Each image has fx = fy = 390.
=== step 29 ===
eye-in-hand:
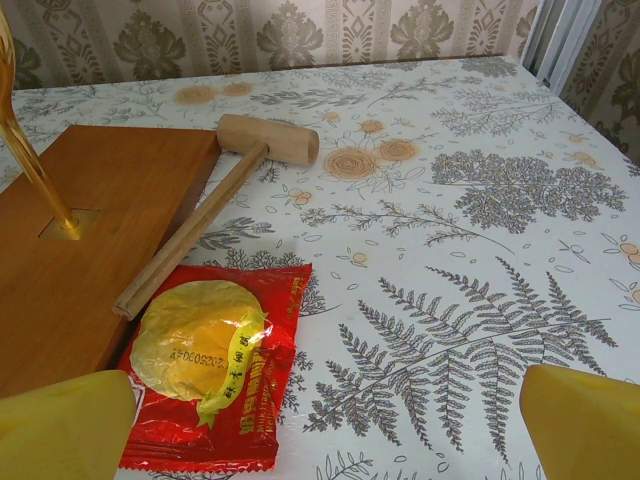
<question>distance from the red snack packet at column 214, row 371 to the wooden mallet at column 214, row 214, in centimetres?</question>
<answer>About 10 centimetres apart.</answer>
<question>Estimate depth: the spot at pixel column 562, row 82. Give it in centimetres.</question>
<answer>The camera is 43 centimetres from the spot at pixel column 562, row 82.</answer>
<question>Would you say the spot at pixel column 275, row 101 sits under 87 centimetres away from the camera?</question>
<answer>Yes</answer>
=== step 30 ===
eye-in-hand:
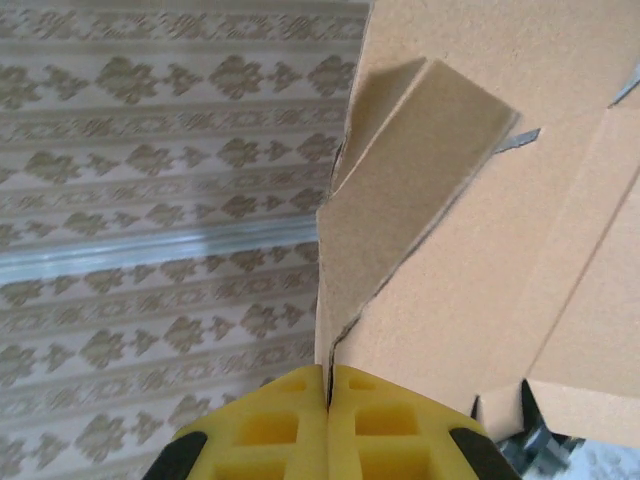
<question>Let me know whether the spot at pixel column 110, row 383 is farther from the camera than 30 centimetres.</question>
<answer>Yes</answer>
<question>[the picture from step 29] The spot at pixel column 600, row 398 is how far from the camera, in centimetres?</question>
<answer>Close to 7 centimetres.</answer>
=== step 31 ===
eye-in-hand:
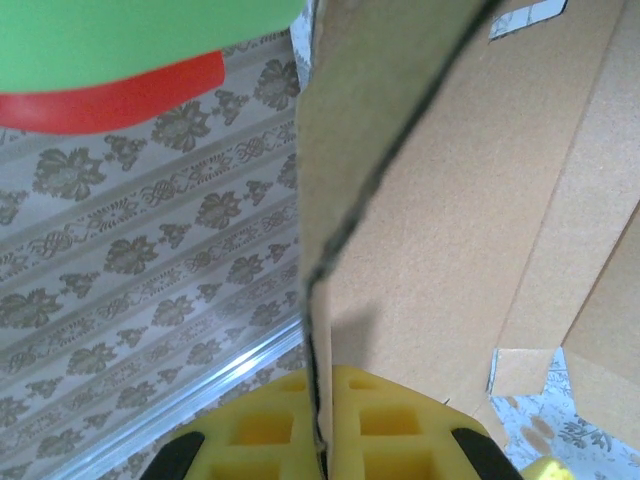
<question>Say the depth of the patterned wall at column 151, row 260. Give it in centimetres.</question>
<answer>Roughly 55 centimetres from the viewpoint.</answer>
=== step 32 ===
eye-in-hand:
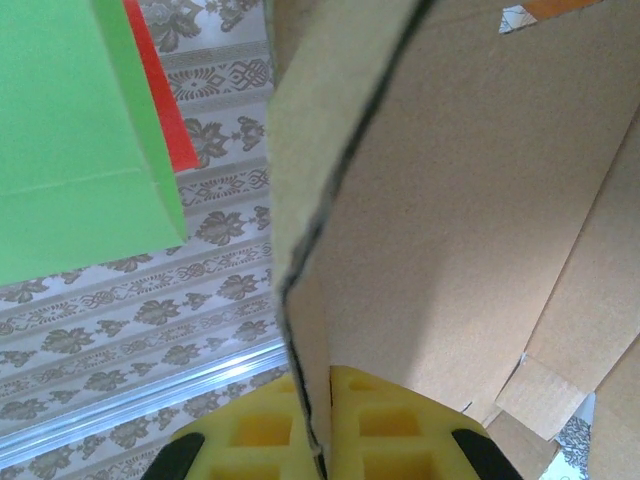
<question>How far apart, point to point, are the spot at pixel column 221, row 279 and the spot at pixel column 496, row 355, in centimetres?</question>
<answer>Estimated: 51 centimetres.</answer>
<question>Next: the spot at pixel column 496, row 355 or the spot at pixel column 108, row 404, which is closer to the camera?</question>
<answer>The spot at pixel column 496, row 355 is the nearer one.</answer>
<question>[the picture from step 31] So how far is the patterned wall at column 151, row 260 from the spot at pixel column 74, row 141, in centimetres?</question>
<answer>They're about 20 centimetres apart.</answer>
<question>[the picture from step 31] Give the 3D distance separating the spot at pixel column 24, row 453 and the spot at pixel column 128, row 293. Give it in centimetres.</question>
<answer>About 34 centimetres, straight-line.</answer>
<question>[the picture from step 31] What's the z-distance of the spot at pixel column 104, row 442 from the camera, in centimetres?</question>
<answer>The depth is 71 centimetres.</answer>
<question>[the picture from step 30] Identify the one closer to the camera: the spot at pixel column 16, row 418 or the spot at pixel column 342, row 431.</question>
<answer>Closer: the spot at pixel column 342, row 431</answer>
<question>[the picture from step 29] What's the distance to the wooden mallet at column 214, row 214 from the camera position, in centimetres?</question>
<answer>The depth is 23 centimetres.</answer>
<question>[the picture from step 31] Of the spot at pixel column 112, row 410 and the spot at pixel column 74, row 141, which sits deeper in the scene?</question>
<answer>Farther: the spot at pixel column 112, row 410</answer>
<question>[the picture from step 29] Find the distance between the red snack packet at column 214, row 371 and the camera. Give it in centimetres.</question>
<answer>I'd estimate 17 centimetres.</answer>
